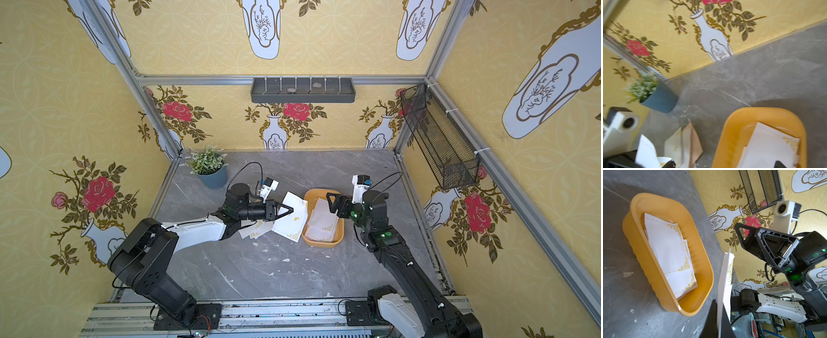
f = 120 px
gripper has to go left to reach the peach sheet near column 695, row 145?
Yes

How much does the wrist need to advance for the fingertips to be even with the peach sheet near column 695, row 145, in cm?
Roughly 22.0 centimeters ahead of the tips.

